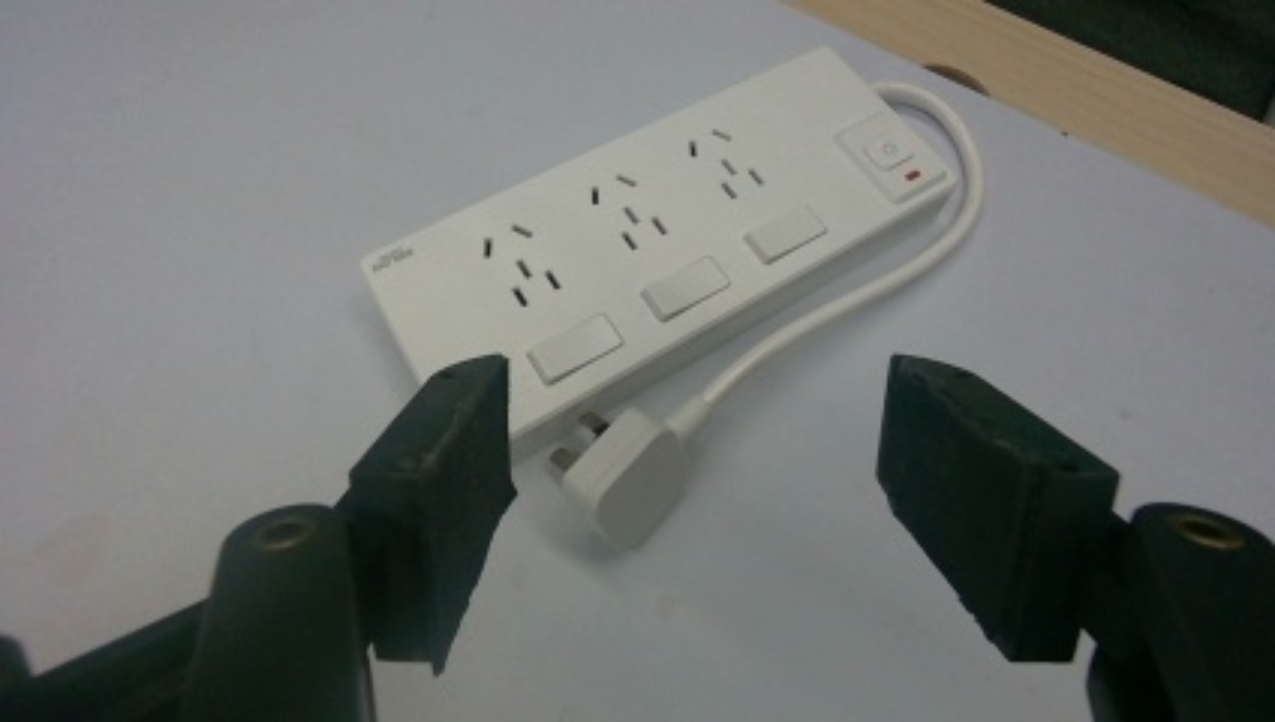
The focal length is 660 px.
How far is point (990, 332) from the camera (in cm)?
25.2
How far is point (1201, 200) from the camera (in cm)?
28.0
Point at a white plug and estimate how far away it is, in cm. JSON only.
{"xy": [626, 476], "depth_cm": 18.8}
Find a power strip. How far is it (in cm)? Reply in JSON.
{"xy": [608, 266], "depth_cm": 22.8}
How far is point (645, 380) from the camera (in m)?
0.226
